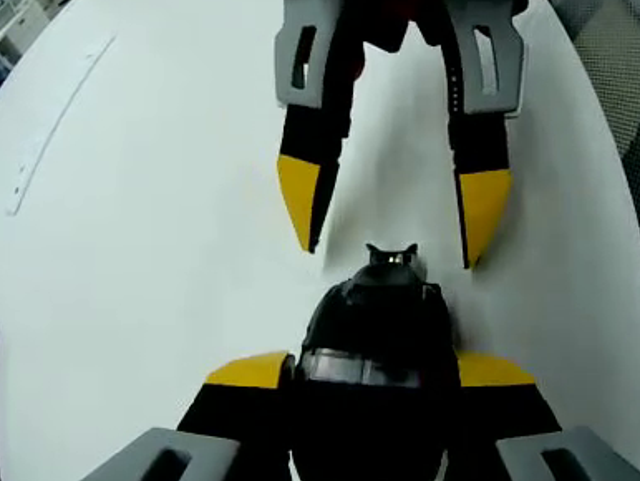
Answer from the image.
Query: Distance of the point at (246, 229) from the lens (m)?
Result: Looks like 0.215 metres.
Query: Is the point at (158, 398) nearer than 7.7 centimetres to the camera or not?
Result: no
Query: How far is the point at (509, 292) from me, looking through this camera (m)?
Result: The camera is 0.162 metres from the point at (509, 292).
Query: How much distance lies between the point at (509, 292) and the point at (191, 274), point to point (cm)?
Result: approx 18.6 centimetres
